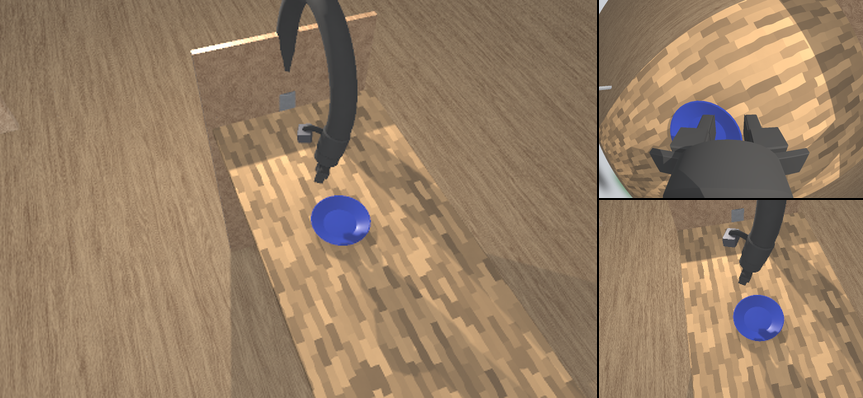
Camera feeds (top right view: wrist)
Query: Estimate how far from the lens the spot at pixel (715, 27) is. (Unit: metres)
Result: 0.217 metres
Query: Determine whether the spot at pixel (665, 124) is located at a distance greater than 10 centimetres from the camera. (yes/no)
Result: Yes
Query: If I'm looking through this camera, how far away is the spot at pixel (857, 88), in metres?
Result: 0.178 metres
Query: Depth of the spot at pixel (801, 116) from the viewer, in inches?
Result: 8.4 inches
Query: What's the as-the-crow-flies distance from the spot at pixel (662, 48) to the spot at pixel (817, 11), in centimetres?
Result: 146.2 centimetres
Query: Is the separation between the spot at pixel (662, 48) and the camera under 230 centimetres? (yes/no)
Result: Yes
